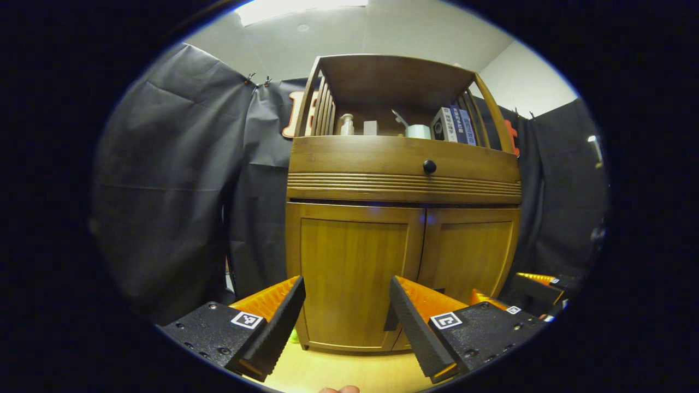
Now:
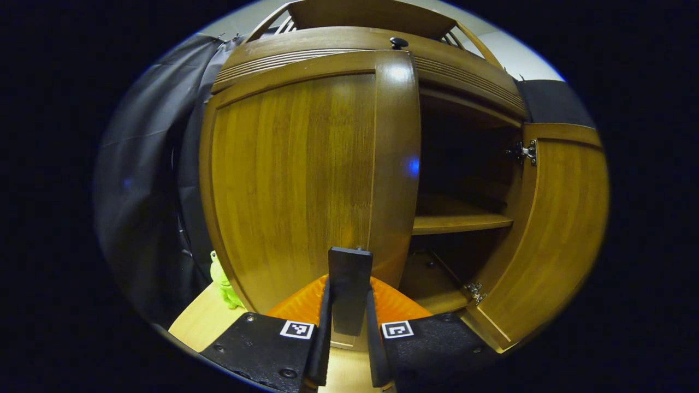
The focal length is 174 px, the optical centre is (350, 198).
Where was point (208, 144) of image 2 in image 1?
[300, 244]
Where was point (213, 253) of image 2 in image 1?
hidden
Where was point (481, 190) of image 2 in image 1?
hidden
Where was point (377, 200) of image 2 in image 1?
hidden
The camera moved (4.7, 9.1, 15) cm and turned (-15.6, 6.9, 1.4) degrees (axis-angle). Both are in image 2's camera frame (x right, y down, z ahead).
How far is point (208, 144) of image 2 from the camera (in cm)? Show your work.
Match in image 1: (300, 244)
Lens distortion: too large to triangulate
Estimated depth ≈ 15.3 cm
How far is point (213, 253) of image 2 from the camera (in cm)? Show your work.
Match in image 1: hidden, so can't triangulate
Estimated depth ≈ 33.6 cm
